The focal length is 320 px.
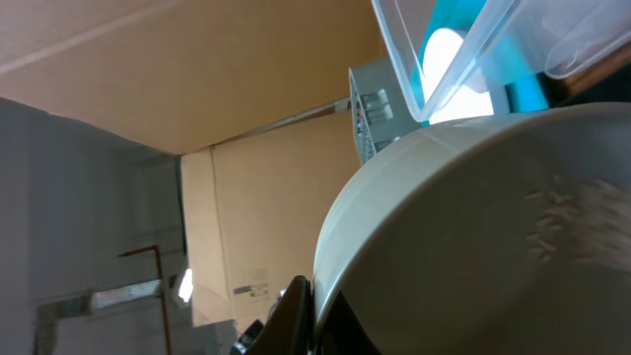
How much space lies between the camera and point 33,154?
231.8cm

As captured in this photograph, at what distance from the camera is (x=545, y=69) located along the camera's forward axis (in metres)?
0.224

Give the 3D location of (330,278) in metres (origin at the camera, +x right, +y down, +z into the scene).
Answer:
(0.004, 0.024, 0.074)

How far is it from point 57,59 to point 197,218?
2.133 feet

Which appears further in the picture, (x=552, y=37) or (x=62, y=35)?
(x=62, y=35)

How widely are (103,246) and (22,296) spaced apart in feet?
1.744

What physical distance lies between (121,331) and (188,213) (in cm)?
183.8

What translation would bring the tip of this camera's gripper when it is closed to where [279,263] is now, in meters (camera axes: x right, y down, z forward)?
(-0.113, 0.263, 0.993)

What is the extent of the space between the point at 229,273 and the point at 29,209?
6.706ft

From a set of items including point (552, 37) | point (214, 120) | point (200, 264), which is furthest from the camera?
point (200, 264)

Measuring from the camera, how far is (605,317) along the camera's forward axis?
11.9 centimetres

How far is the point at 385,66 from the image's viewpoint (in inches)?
23.58

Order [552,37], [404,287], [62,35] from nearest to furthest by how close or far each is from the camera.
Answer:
[404,287] < [552,37] < [62,35]

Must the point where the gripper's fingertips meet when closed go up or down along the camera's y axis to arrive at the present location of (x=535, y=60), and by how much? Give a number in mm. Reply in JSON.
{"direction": "up", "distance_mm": 119}

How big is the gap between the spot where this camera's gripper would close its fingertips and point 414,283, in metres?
0.054

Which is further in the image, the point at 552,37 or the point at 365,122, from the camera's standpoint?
the point at 365,122

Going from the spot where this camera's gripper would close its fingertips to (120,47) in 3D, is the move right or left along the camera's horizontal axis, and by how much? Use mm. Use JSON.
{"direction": "left", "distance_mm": 358}

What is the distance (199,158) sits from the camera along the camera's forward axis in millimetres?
1139

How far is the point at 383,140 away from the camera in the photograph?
573 millimetres

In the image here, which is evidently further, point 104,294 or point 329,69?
point 104,294

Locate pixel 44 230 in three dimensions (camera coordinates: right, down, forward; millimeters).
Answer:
(-1911, 386, 2259)

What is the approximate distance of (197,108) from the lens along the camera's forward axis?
866 mm

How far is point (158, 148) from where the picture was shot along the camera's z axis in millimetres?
1014

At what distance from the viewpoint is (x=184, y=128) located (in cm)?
95.0

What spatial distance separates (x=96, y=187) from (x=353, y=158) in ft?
7.598

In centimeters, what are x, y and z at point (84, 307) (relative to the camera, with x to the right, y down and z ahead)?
(-163.6, 93.8, 226.7)

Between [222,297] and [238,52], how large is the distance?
0.799 meters
